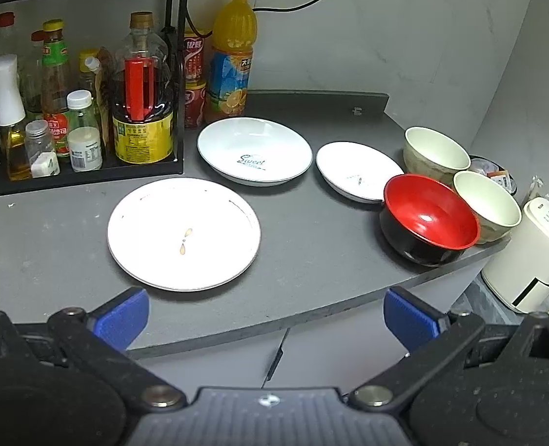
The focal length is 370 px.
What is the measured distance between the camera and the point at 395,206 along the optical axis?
0.572 m

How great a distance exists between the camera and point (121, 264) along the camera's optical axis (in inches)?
15.97

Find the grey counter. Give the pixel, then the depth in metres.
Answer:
(42, 258), 0.415 metres

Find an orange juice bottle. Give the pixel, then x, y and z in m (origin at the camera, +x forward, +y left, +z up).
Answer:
(231,58), at (0.609, 0.077, 0.296)

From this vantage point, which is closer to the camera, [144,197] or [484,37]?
[144,197]

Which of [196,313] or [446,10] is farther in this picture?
[446,10]

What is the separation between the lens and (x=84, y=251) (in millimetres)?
441

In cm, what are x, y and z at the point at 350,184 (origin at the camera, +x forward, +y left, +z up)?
(64.5, -13.7, 6.8)

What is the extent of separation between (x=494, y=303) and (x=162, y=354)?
0.846 metres

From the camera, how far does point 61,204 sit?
490 mm

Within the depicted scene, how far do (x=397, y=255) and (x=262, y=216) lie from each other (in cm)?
21.9

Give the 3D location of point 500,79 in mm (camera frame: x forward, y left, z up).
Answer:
(1065, -829, 510)

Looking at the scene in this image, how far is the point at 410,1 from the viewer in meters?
0.734

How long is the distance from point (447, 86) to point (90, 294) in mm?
1100

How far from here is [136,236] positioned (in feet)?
1.525

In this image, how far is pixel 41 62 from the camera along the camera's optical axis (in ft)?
1.422

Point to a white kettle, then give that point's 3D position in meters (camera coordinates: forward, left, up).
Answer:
(533, 253), at (0.728, -0.634, -0.085)

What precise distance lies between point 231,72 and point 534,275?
84.8 centimetres

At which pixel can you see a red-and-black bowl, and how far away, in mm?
[430, 219], 579 mm

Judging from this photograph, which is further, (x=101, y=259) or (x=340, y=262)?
(x=340, y=262)

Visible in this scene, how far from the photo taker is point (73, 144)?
498 millimetres
